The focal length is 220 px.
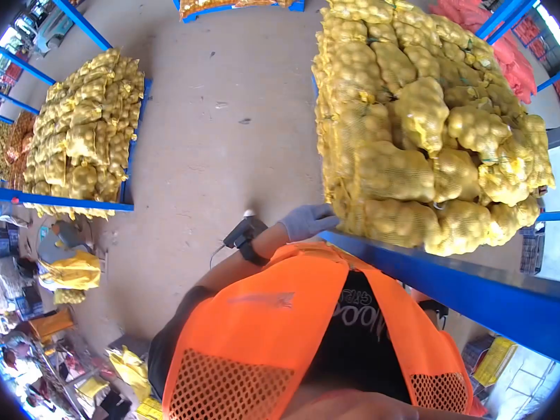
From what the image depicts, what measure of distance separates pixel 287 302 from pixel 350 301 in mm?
81

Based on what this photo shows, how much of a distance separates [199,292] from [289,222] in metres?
0.230

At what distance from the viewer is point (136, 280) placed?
145.3cm

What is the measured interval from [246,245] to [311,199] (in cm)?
109.6

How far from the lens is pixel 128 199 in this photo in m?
1.435

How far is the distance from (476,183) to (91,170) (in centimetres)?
204.0

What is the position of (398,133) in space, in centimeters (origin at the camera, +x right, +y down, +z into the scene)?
(45.8, -29.3, 70.5)

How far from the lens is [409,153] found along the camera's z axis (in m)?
0.565

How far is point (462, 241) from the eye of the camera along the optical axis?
1.770 ft

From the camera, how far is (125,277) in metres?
1.451

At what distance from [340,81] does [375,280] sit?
775 mm

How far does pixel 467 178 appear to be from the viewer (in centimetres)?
55.4

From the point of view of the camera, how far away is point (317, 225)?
1.397ft

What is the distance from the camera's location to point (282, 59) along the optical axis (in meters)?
1.416

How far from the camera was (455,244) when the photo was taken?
1.792 feet

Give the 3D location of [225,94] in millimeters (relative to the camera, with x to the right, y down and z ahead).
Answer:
(-416, -880, 1435)

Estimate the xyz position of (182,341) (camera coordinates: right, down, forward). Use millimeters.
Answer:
(-103, 141, 181)

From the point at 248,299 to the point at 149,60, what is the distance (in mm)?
2502
